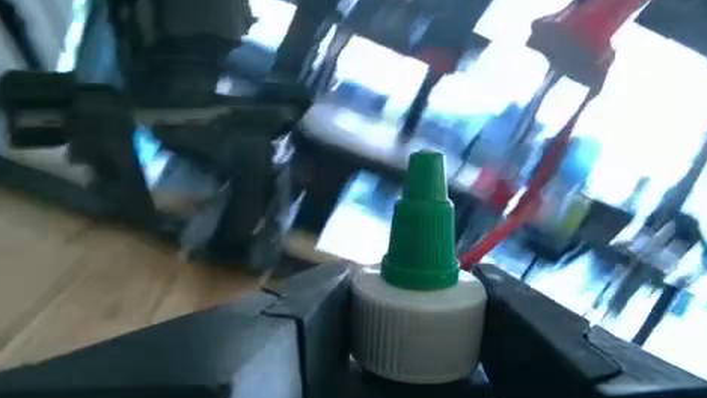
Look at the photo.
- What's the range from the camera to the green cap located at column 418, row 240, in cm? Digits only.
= 9
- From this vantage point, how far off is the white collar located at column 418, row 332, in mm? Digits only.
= 85
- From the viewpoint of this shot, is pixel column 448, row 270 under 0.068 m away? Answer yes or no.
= No.
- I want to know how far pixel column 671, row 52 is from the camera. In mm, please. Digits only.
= 3203
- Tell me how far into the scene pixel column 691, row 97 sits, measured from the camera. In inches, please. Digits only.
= 125
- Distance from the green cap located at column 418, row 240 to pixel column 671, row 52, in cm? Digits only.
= 391
